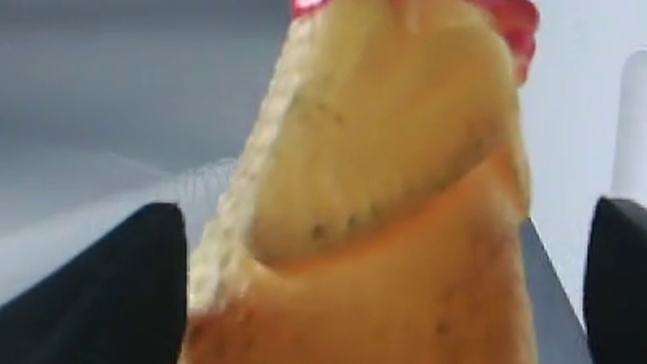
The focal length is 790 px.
gripper tip distance to the rubber chicken ... 1.9 cm
